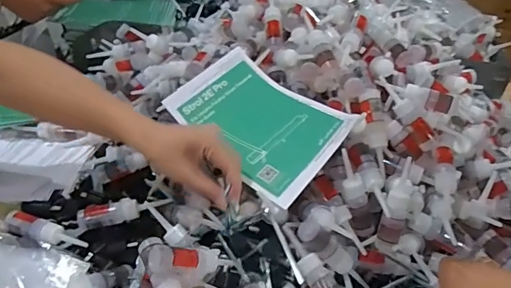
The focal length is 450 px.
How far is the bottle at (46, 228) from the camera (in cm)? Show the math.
Edge pixels: (5, 217), (88, 245)
Physical span ≈ 10.5 cm
Span in pixels = √((88 − 5)² + (245 − 217)²) = 88 px
Depth = focal length × physical span / span in pixels = 450 × 10.5 / 88 = 53.7 cm
